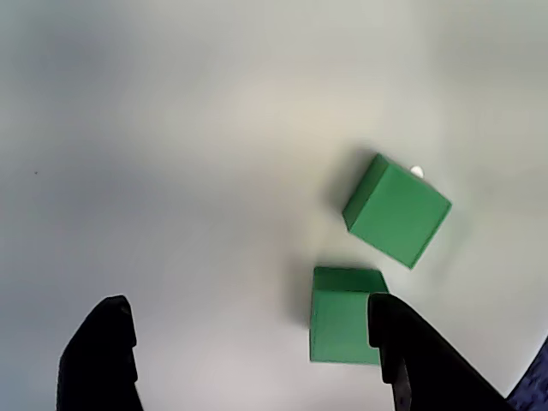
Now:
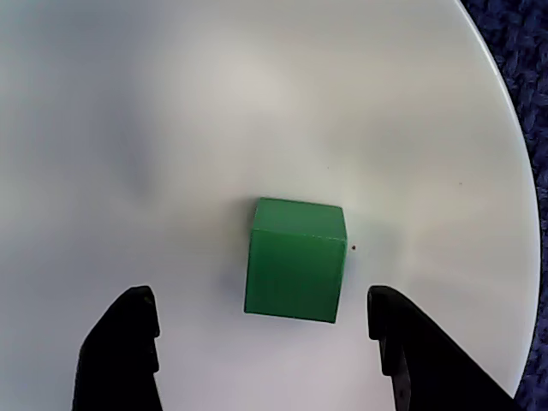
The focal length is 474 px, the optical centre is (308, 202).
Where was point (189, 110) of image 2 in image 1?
[358, 72]
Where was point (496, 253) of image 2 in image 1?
[514, 266]
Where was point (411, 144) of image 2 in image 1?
[490, 164]
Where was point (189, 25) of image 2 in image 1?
[383, 16]
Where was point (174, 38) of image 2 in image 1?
[369, 19]
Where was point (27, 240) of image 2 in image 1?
[152, 108]
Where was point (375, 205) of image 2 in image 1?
[453, 195]
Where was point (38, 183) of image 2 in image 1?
[196, 66]
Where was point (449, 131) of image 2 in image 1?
[515, 166]
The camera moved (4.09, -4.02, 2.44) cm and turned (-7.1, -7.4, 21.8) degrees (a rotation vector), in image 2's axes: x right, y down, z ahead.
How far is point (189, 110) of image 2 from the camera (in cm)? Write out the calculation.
Same point in image 1: (358, 72)
Lens distortion: too large to triangulate
Depth: about 10.5 cm
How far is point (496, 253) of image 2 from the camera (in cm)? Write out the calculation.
Same point in image 1: (514, 266)
Lens distortion: too large to triangulate
Depth: about 11.4 cm
